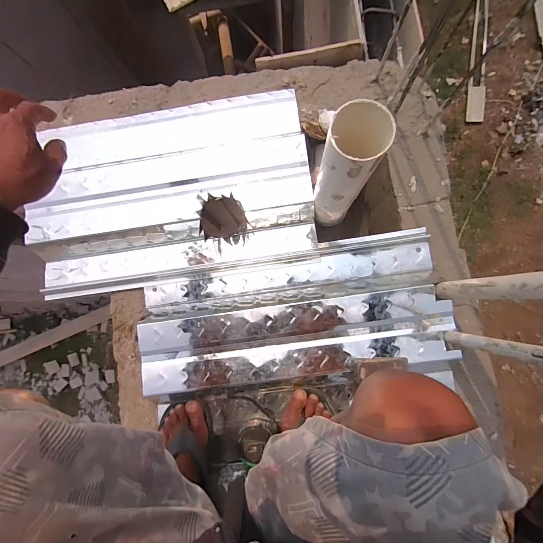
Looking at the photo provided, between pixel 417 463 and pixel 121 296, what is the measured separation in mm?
618

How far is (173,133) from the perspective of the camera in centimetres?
63.9

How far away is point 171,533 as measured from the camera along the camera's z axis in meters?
0.275

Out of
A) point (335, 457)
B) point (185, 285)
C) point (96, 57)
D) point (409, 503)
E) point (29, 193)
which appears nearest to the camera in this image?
point (409, 503)

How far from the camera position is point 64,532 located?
20.8cm

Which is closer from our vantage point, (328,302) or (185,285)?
(328,302)

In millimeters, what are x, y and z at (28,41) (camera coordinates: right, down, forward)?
(-1313, -1238, 1567)

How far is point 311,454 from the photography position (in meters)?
0.231

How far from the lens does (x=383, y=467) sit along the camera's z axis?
18.3cm

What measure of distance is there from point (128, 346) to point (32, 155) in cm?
43.6

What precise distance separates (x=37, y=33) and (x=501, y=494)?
97.74 inches

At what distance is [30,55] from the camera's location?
1.618 m

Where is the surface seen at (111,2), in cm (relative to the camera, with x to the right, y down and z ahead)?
(-96.6, -162.5, 175.4)

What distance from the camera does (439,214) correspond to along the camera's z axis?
58.9cm

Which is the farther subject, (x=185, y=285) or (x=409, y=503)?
(x=185, y=285)

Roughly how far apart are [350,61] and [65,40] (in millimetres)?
1984

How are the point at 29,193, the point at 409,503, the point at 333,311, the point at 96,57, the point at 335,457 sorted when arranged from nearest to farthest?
the point at 409,503, the point at 335,457, the point at 29,193, the point at 333,311, the point at 96,57

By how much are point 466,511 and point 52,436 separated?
0.285 m

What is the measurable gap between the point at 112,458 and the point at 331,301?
0.404 metres

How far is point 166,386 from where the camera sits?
56.0 centimetres

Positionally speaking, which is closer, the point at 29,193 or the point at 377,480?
the point at 377,480

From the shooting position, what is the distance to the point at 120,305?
0.632 m

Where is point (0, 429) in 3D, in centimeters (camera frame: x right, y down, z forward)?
(-18.6, 10.8, 19.9)
